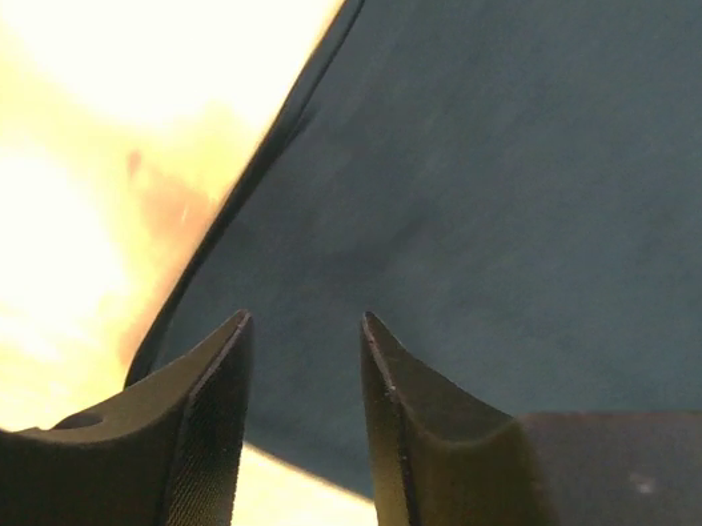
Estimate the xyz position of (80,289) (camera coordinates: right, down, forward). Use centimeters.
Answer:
(-10.2, 1.0, 19.1)

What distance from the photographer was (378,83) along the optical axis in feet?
0.658

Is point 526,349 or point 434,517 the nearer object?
point 434,517

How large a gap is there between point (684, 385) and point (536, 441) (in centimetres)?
31.5

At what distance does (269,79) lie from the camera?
0.190 m

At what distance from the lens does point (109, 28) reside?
17.0cm

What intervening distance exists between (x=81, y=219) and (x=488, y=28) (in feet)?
0.564

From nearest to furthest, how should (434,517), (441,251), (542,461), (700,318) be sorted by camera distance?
(542,461), (434,517), (441,251), (700,318)

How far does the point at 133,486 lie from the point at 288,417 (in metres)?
0.176

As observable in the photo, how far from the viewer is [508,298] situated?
244 mm

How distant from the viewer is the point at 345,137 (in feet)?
0.665

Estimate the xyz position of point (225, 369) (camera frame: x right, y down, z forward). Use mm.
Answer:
(-27, 23, 109)

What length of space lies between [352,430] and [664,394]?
0.178m

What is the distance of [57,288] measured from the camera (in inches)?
7.42

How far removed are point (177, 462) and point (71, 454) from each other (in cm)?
3.4

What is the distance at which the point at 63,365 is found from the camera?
19.7cm

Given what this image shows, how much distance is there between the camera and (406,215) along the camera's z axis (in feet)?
0.718

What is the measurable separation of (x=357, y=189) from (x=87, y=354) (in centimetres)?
12.5

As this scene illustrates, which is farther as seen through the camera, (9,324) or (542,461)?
(9,324)

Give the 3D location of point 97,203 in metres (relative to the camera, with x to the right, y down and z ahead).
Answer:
(-0.092, -0.022, 0.184)

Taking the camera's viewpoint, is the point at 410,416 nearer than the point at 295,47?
Yes

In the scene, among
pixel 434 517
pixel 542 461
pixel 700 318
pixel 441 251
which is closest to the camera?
pixel 542 461

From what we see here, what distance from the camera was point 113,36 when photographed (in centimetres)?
17.2
